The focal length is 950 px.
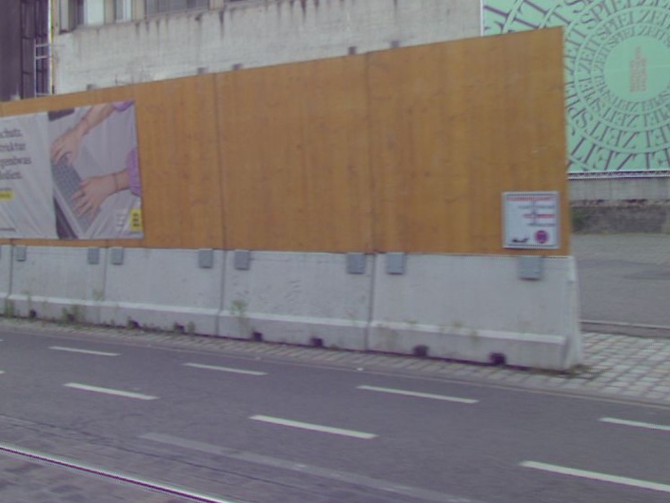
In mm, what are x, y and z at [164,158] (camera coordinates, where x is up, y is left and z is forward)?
(1088, 2076, 11308)

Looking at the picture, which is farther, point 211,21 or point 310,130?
point 211,21

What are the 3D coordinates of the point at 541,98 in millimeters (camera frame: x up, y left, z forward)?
(1337, -1826, 8801)

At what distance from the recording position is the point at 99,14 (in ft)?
127

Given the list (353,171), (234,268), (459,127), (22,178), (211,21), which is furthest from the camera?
(211,21)

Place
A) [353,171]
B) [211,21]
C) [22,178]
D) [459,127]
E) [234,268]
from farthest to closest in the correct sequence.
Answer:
[211,21] > [22,178] > [234,268] > [353,171] > [459,127]

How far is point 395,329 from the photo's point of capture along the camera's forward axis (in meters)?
9.66

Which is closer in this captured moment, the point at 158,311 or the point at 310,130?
the point at 310,130

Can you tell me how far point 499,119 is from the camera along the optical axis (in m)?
9.03

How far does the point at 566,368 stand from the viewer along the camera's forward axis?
8726 mm

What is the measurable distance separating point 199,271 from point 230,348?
112cm

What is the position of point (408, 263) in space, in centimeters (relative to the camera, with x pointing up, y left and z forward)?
(-11, -70, 967)

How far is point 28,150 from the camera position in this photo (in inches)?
500

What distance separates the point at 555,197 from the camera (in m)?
8.81

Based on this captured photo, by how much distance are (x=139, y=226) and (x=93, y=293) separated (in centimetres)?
117

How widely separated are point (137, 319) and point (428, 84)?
15.2 ft

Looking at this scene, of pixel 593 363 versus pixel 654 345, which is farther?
pixel 654 345

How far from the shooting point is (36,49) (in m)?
38.6

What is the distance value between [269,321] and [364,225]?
1.55m

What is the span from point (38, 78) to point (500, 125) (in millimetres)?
34548

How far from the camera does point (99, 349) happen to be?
1030 centimetres

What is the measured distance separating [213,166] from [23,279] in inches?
152

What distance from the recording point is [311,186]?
33.6 ft
